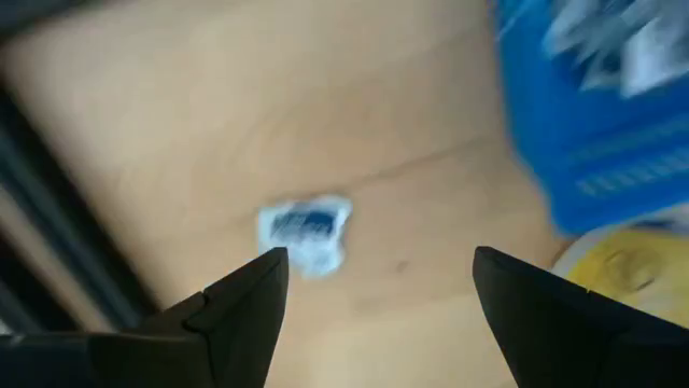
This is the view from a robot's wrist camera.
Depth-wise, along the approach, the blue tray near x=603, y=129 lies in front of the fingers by 7.6 centimeters.
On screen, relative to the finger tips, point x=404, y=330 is lower.
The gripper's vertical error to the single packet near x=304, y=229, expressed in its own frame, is 2.5 centimeters down.
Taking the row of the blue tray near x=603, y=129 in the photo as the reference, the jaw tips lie below it.
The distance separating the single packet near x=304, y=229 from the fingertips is 8.6 centimeters.
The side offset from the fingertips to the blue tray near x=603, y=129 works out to 11.7 centimeters to the right.
